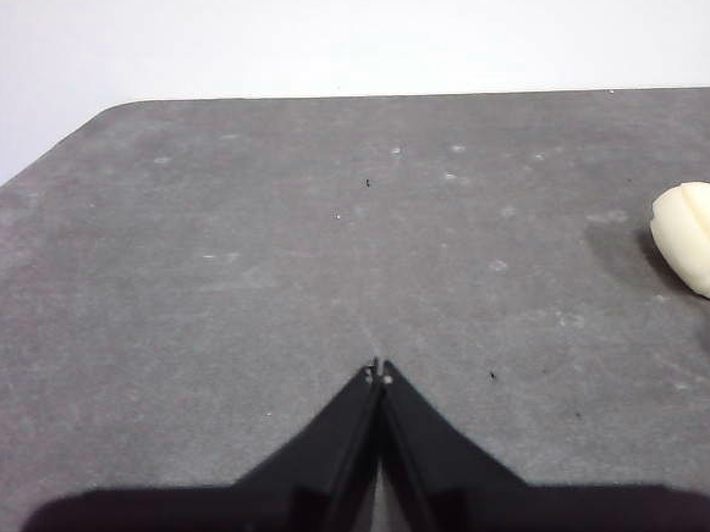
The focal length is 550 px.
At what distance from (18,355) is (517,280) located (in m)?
0.302

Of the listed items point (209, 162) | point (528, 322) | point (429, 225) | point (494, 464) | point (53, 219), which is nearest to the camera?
point (494, 464)

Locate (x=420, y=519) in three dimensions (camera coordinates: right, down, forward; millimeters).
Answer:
(10, 37, 80)

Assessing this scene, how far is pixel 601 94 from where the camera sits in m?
0.693

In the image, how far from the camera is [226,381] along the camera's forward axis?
29.6cm

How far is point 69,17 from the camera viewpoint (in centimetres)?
69.0

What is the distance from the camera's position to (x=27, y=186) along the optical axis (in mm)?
522

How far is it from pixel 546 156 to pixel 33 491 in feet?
1.587

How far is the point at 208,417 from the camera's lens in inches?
10.84

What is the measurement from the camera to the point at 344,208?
1.518 feet

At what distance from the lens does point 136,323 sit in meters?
0.341

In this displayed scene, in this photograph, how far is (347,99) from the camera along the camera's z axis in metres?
0.716

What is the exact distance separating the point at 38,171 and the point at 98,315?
0.276 m

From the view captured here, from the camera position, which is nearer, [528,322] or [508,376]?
[508,376]

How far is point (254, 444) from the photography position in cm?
26.0

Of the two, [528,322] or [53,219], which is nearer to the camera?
[528,322]

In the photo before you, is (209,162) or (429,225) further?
(209,162)

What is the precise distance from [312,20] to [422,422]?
0.667m

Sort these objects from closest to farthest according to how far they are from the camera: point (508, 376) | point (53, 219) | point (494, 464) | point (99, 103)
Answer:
point (494, 464), point (508, 376), point (53, 219), point (99, 103)

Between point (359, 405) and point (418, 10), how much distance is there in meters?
0.655

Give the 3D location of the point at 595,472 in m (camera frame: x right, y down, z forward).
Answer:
(0.105, 0.090, 0.238)

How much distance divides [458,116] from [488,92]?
10.2cm

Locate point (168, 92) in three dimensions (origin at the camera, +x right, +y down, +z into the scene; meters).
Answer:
(-0.240, -0.225, 0.730)
